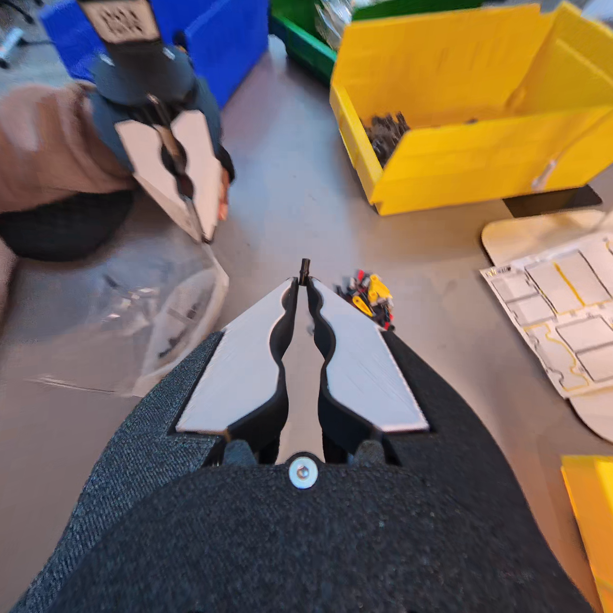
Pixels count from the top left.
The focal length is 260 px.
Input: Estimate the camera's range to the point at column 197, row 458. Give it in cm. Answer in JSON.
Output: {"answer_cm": 5.8}
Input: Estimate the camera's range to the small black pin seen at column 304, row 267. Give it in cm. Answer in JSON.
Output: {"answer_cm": 15.5}
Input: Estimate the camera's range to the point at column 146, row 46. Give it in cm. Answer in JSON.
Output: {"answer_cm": 20.0}
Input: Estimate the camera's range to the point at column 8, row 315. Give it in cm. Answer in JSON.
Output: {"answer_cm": 26.1}
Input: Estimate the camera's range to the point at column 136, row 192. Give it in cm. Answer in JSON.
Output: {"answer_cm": 33.5}
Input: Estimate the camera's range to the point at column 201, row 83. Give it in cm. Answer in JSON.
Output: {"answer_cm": 20.9}
